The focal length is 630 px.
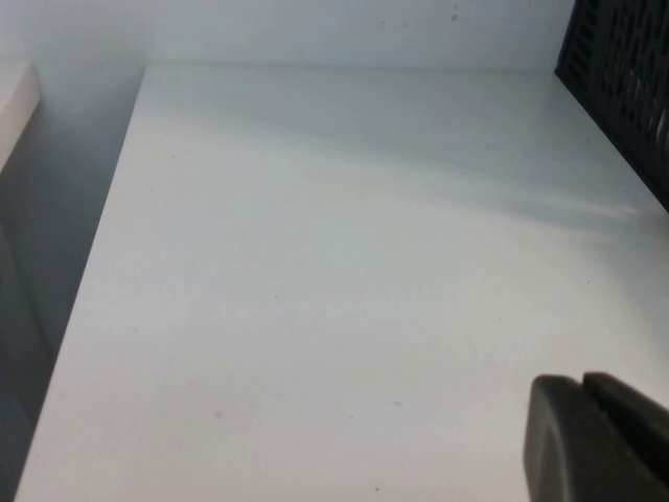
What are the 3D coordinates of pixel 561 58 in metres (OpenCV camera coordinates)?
(0.218, -0.190, 0.601)

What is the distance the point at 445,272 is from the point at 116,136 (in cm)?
39.2

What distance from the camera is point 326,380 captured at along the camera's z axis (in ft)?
0.992

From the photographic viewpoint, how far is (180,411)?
0.283 metres

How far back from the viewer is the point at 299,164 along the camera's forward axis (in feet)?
1.489

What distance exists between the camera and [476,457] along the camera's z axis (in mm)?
275

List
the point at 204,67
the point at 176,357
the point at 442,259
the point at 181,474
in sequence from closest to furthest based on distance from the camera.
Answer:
the point at 181,474
the point at 176,357
the point at 442,259
the point at 204,67

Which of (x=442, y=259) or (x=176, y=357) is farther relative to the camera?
(x=442, y=259)

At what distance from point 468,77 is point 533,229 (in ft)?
0.768

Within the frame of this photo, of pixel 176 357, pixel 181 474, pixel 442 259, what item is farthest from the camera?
pixel 442 259

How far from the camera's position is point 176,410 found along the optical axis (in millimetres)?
284

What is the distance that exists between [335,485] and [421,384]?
0.069 meters

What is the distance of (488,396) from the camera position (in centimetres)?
30.1

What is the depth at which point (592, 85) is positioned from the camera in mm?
544

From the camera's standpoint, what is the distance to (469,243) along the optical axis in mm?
393

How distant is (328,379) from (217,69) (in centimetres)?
36.6

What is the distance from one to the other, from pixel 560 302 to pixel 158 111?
1.101 feet

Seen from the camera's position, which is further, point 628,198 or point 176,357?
point 628,198

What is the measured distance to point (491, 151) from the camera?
48.5 cm

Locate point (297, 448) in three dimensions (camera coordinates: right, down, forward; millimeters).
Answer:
(-14, 81, 273)

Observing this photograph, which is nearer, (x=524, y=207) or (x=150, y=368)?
(x=150, y=368)

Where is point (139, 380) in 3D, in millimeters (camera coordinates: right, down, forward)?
(-89, 56, 295)

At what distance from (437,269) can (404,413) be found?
0.108m
